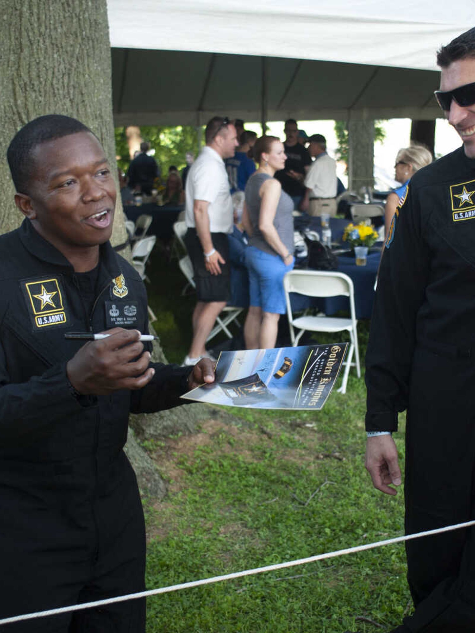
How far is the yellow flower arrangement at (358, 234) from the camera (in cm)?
689.8
